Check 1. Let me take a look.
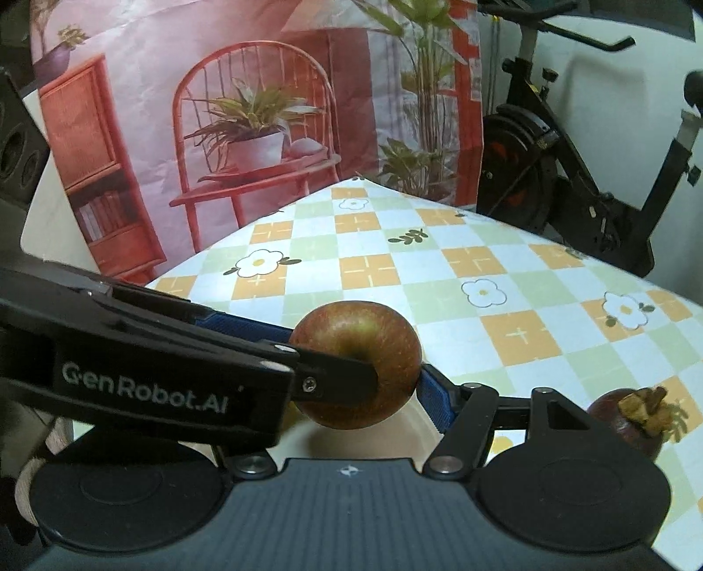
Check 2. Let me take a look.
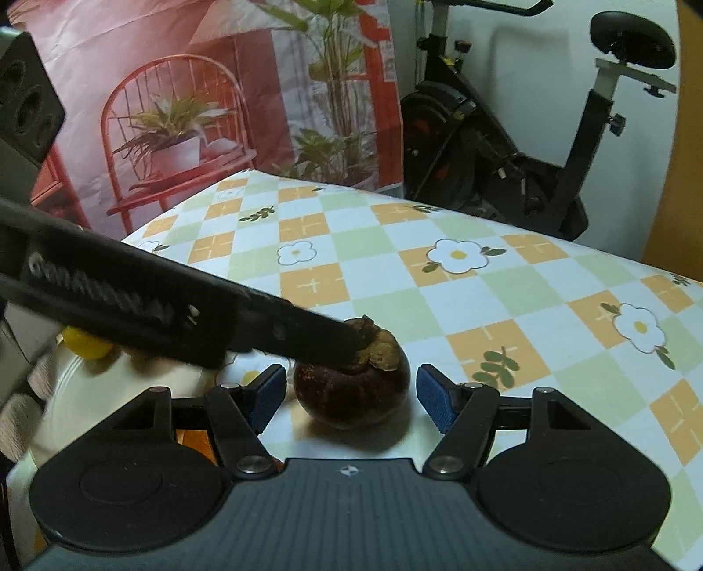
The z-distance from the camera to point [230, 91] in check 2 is 717 millimetres.
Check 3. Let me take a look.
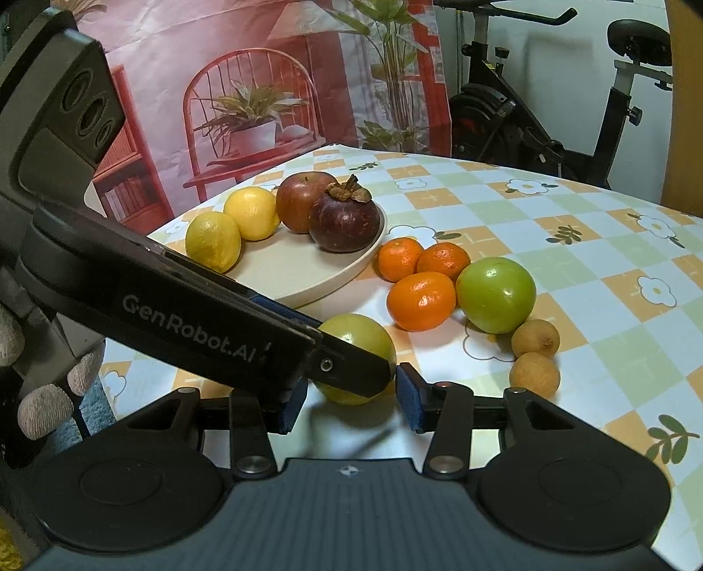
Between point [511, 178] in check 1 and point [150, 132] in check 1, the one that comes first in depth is point [150, 132] in check 1.
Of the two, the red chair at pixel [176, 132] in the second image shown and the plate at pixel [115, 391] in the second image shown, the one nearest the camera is the plate.
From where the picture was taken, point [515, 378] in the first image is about 204 millimetres away.
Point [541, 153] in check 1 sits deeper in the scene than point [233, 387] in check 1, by 755 millimetres.
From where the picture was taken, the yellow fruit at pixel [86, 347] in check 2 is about 204 millimetres away.
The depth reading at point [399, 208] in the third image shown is 352 millimetres.
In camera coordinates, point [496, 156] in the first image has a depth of 1011 millimetres.
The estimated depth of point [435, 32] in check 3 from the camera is 870 millimetres.
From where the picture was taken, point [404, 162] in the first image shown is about 903 millimetres away.
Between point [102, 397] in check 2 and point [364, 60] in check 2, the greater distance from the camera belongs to point [364, 60] in check 2.
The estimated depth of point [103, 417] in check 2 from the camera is 181 millimetres.
